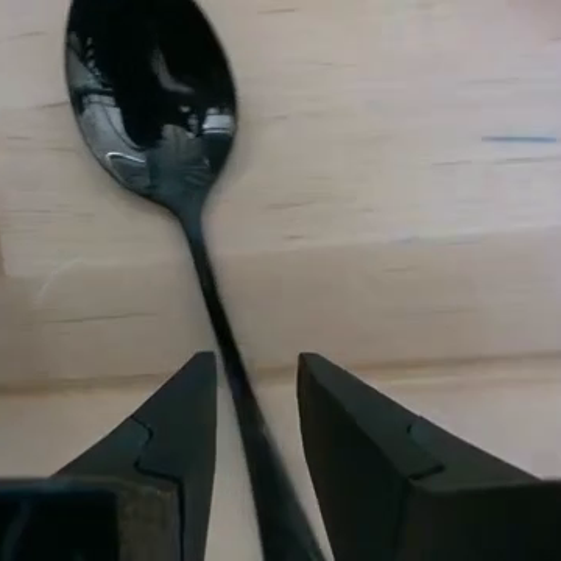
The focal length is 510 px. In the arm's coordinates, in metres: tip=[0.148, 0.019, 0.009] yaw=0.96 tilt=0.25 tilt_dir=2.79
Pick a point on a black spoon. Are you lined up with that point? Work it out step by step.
Black spoon: pixel (161, 108)
Going straight down, the gripper lands at: (256, 348)
Offset right in the picture ≈ -0.023 m
Offset up in the picture ≈ 0.059 m
Picture right, in the arm's axes = (cos(yaw), sin(yaw)) = (cos(0.96), sin(0.96)) = (0.574, 0.819)
Picture up, in the arm's axes = (-sin(yaw), cos(yaw)) = (-0.819, 0.574)
Move = offset right * picture right + offset up * picture up = -0.023 * (0.574, 0.819) + 0.059 * (-0.819, 0.574) = (-0.062, 0.015) m
Goal = tip + move = (0.148, 0.019) + (-0.062, 0.015) = (0.086, 0.034) m
Length of the move = sqrt((-0.062)^2 + 0.015^2) = 0.064 m
Lined up (within 0.02 m)? 0.064 >= 0.02, so no
